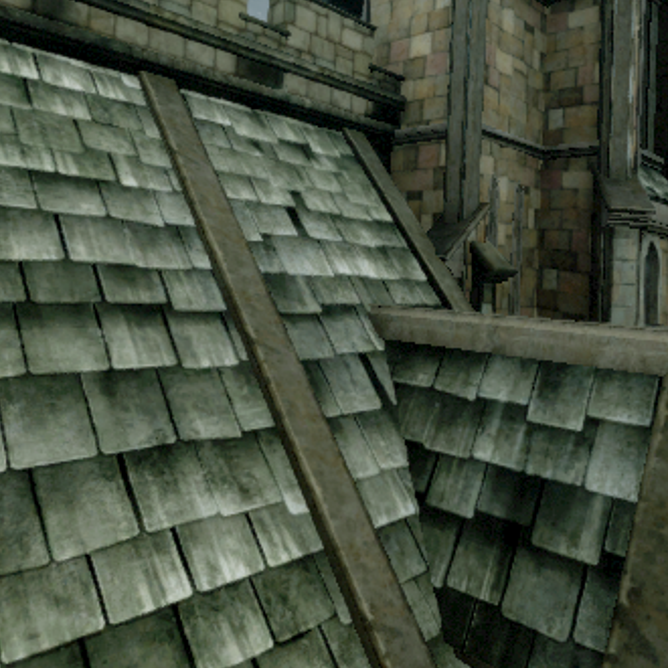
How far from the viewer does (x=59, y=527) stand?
5539mm

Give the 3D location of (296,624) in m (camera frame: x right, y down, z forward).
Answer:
(-0.27, 2.47, 6.12)

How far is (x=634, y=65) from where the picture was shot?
40.3ft

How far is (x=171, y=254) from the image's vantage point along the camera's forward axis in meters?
7.89

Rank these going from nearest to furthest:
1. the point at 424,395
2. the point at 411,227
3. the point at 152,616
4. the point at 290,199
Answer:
the point at 152,616, the point at 424,395, the point at 290,199, the point at 411,227

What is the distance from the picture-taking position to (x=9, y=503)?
5.45 metres

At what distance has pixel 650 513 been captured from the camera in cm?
583

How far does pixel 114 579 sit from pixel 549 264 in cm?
1103

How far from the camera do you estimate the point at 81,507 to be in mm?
5712

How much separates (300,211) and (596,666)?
690cm

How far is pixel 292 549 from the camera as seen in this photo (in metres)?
6.51

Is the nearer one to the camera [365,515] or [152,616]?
[152,616]

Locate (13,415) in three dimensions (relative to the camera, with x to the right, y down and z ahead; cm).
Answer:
(-259, 61, 583)

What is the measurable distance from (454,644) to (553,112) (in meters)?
11.1

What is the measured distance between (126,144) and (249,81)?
3.04 metres

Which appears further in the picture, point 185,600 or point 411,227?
point 411,227

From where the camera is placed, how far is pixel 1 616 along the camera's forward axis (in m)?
5.02

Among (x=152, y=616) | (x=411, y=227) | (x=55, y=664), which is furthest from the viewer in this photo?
(x=411, y=227)

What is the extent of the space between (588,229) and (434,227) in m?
3.62

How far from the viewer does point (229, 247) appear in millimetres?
8344

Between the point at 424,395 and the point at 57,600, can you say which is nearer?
the point at 57,600

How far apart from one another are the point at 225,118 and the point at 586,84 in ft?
25.8

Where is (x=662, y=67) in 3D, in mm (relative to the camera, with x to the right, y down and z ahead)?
(8097, -6545, 14372)
